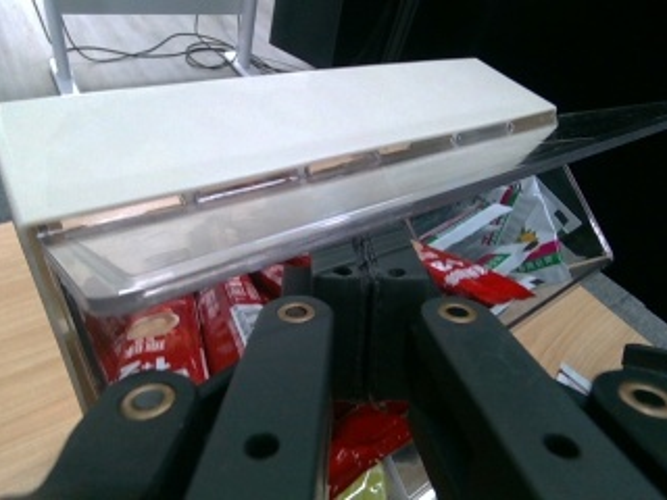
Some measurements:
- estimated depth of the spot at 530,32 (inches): 46
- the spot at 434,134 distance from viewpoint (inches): 8
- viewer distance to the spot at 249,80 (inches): 8
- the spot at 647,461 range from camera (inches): 2
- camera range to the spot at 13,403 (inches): 12
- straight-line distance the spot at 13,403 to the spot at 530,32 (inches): 52
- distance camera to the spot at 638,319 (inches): 61
